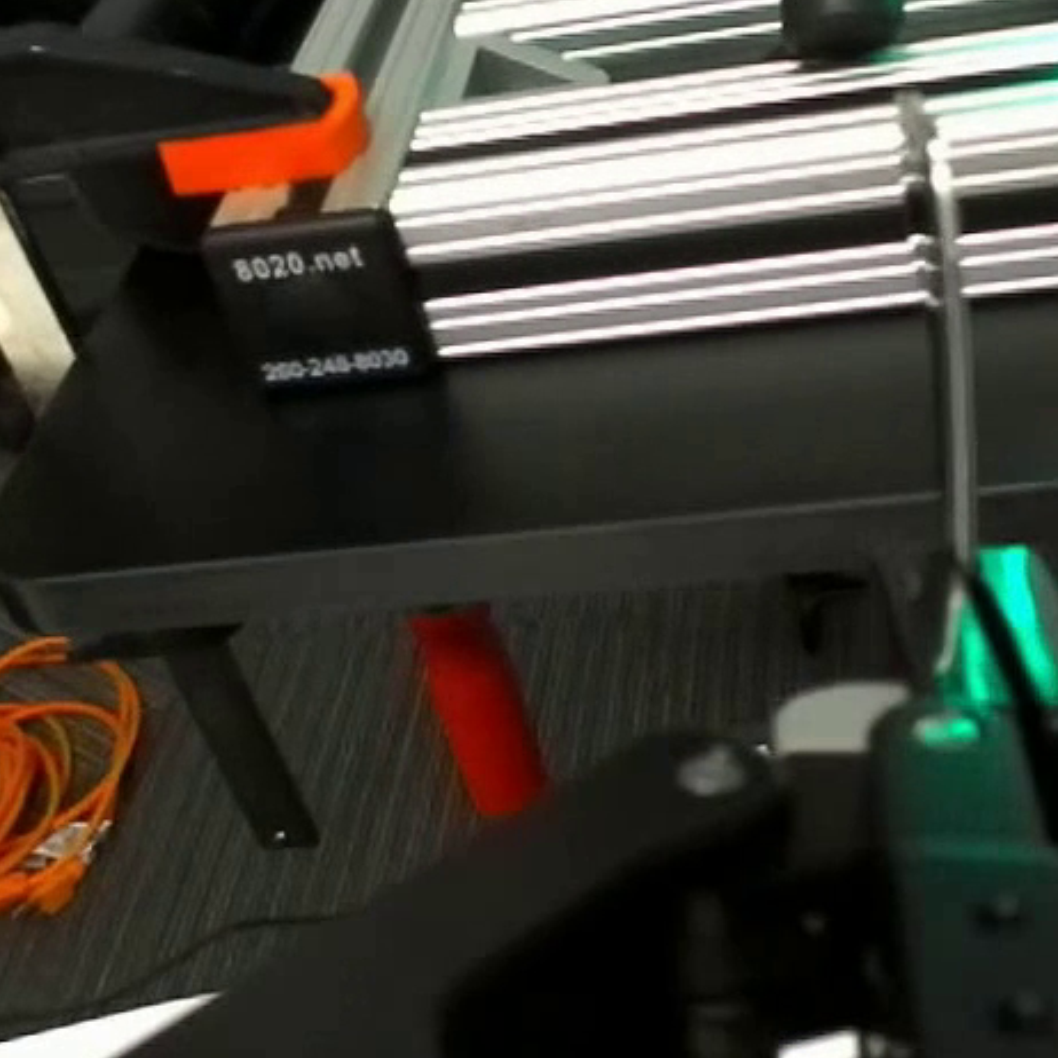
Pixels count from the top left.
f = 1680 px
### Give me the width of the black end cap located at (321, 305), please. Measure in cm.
3.8 centimeters

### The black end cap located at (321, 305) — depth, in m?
0.327 meters

